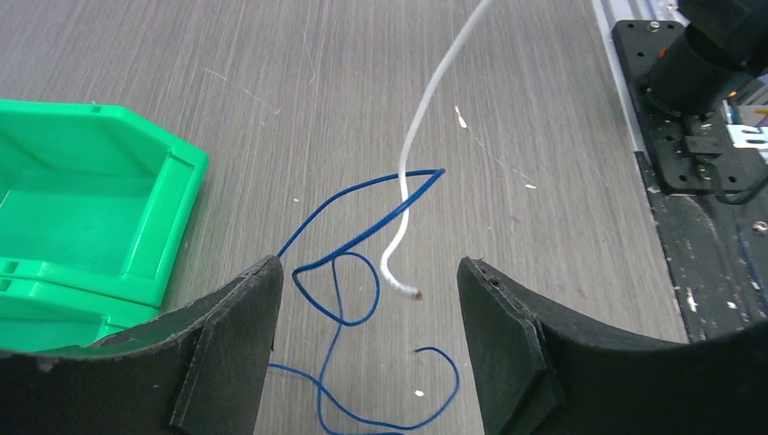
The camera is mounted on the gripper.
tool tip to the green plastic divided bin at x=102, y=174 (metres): 0.299
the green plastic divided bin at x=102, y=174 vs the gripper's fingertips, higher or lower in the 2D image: higher
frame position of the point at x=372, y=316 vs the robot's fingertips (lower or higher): lower
